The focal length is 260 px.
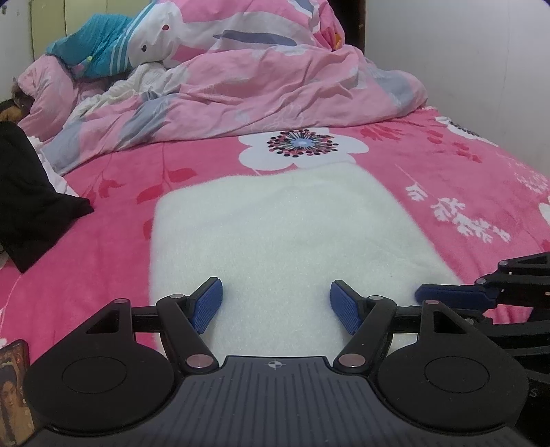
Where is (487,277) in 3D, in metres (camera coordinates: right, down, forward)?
(0.137, 0.032, 0.124)

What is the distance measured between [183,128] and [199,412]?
1.799 feet

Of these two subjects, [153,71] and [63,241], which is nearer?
[63,241]

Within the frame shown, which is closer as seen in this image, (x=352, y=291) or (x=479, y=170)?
(x=352, y=291)

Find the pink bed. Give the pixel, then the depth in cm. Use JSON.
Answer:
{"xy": [103, 261], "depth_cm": 24.8}

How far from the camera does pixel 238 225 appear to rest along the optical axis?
0.688ft

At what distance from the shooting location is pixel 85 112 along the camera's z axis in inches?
20.86

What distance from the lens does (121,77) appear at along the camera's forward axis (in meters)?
0.62

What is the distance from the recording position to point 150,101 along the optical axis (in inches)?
21.23

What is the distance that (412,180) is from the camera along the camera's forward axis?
0.36 meters

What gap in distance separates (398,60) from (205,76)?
154.4 centimetres

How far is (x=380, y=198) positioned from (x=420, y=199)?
0.14 metres

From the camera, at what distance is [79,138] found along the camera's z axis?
463mm

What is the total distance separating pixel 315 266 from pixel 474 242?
0.23m

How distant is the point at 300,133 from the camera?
20.03 inches

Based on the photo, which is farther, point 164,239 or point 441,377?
point 164,239

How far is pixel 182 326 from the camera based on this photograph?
0.257 ft

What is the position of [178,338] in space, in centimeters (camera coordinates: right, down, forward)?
(-3.0, 3.4, 7.1)
